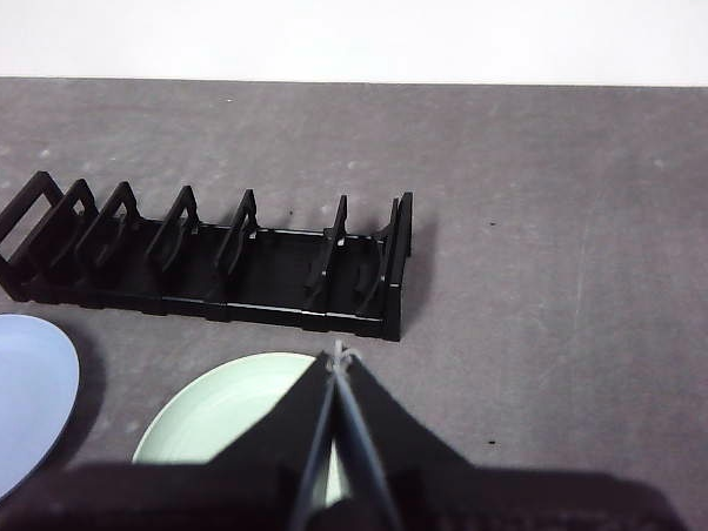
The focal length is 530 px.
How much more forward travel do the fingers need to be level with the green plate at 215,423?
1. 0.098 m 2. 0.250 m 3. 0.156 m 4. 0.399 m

2

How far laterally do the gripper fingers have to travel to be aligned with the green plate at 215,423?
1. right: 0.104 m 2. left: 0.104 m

2

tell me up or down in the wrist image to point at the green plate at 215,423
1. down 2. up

1

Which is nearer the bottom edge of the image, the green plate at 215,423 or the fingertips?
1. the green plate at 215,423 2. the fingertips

1

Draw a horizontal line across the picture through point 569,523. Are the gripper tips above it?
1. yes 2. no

1

